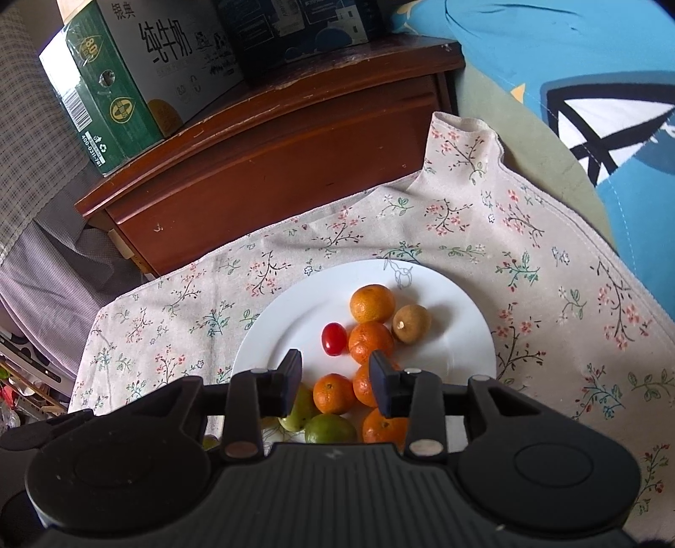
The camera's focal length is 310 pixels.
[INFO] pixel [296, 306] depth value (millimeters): 280
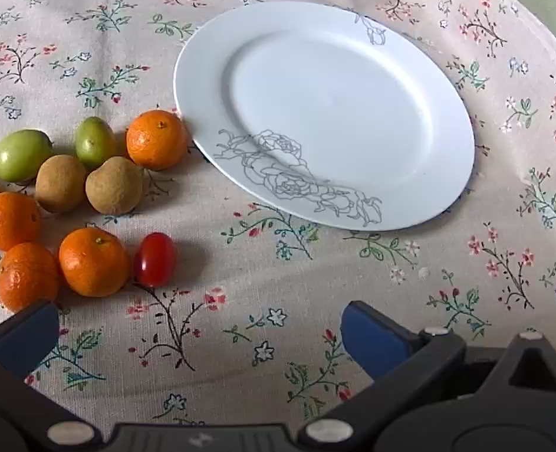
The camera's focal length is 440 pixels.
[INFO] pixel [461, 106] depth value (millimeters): 295
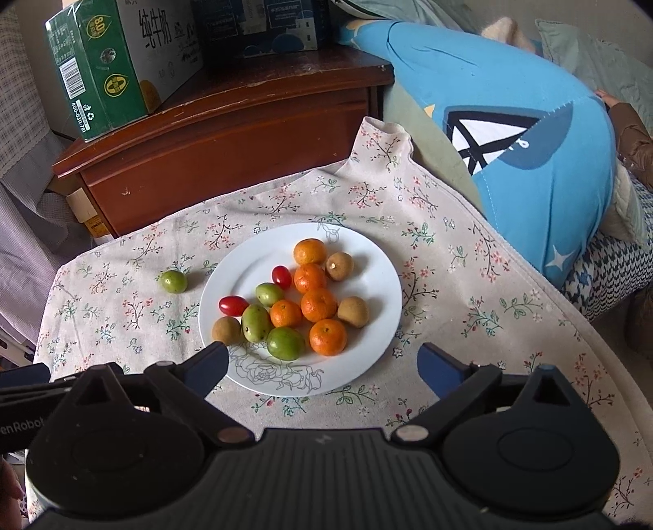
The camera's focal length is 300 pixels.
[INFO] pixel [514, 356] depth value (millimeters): 236
